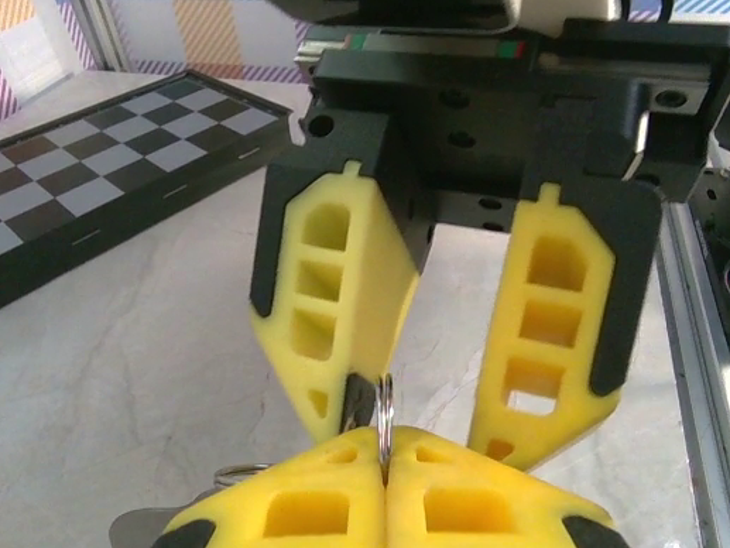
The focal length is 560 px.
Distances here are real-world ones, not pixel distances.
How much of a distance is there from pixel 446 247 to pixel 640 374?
0.16m

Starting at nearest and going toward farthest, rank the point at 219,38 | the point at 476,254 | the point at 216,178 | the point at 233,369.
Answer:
the point at 233,369 → the point at 476,254 → the point at 216,178 → the point at 219,38

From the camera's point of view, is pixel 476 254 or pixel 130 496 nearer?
pixel 130 496

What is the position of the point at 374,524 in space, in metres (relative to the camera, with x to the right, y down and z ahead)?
(0.001, 0.029, 0.065)

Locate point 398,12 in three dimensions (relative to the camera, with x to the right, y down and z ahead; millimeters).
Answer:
(6, -48, 100)

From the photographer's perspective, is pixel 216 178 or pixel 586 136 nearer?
pixel 586 136

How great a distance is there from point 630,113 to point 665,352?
0.952ft

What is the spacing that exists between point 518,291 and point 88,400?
321mm

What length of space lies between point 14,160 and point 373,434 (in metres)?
0.53

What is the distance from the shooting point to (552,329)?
108 mm

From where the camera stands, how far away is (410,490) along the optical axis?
7.1cm

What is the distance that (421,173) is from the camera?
0.484 feet

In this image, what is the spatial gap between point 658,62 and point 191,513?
0.11 metres

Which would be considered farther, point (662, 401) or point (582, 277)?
point (662, 401)

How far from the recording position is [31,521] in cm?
29.2

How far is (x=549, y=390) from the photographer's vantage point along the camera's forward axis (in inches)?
4.35

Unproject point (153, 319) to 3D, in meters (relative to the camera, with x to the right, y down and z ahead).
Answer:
(-0.148, 0.032, 0.394)

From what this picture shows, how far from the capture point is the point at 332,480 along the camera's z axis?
0.07 metres

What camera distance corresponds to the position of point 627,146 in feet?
0.33

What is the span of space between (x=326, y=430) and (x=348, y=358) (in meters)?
0.02

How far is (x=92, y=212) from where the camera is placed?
428 mm

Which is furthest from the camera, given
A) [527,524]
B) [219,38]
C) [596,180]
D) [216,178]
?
[219,38]

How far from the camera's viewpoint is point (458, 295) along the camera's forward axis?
391mm
